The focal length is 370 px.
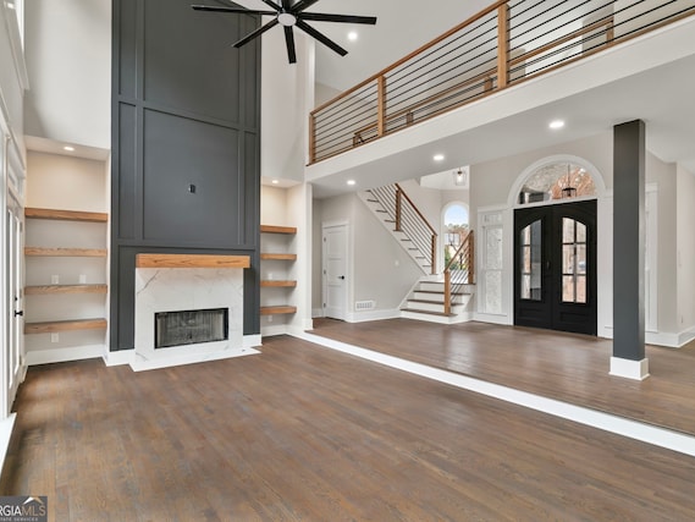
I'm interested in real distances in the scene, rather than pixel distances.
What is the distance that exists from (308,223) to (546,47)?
4.41m

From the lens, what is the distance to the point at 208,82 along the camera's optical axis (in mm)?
5765

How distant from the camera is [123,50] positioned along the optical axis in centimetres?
510

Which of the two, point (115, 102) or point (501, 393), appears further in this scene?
point (115, 102)

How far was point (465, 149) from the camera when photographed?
15.8ft

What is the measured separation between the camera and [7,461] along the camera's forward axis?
102 inches

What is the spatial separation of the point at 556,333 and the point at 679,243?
223 cm

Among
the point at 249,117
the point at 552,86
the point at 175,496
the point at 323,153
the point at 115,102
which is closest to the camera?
the point at 175,496

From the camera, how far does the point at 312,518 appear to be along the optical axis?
1.99 metres

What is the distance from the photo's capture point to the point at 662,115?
11.9ft

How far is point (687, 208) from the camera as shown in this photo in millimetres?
5725

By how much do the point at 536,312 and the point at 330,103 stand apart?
525 cm

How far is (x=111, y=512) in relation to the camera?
2.07 meters

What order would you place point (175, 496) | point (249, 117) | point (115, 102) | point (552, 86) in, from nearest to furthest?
point (175, 496) < point (552, 86) < point (115, 102) < point (249, 117)

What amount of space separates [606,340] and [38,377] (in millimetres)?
7789

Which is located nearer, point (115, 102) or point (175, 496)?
point (175, 496)

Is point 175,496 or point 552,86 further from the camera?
point 552,86

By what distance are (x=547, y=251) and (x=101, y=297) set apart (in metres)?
7.30

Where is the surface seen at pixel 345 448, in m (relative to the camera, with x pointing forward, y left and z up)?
(2.75, 0.02, -1.38)

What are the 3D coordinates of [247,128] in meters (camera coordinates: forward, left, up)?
(6.15, 1.63, 2.15)

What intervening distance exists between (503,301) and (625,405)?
4290mm

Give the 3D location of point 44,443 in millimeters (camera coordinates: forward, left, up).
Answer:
(2886, 2273, -1368)

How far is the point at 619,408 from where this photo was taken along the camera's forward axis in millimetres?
3028
